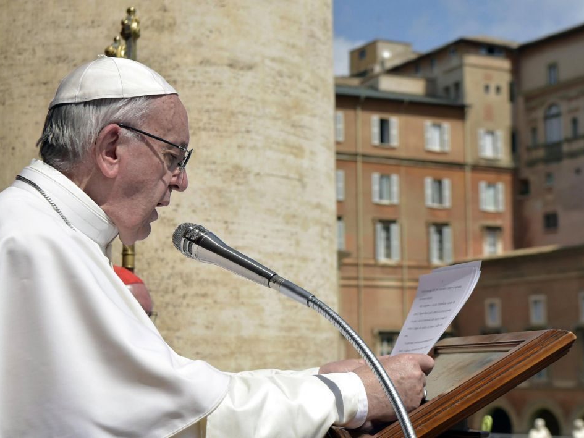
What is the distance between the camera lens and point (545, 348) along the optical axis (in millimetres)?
2304

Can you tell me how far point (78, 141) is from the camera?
8.16 feet

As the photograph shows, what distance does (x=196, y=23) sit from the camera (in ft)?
35.0

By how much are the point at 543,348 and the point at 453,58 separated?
49.5m

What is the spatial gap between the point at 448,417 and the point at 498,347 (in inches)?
14.6

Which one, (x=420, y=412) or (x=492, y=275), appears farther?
(x=492, y=275)

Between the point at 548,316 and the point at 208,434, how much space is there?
136ft

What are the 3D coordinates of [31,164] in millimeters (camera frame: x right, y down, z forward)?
(-655, -137, 2521)

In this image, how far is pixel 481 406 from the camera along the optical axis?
2.26m

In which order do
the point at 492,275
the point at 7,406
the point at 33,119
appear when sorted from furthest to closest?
the point at 492,275, the point at 33,119, the point at 7,406

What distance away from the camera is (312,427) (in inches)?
92.0

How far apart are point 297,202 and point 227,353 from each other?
202cm

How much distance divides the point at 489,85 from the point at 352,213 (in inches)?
414

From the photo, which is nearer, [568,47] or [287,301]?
[287,301]

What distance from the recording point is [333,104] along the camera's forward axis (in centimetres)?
1258

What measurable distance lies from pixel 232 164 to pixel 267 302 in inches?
61.0

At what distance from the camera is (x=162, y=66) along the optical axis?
1050 cm

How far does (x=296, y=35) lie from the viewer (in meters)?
11.6

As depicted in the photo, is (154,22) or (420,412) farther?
(154,22)

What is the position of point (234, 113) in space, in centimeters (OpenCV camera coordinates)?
(-62, -114, 1079)

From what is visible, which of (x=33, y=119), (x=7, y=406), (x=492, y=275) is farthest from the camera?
(x=492, y=275)

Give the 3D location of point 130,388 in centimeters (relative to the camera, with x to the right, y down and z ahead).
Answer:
(-35, 37, 218)

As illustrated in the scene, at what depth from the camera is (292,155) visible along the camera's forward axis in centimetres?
1145
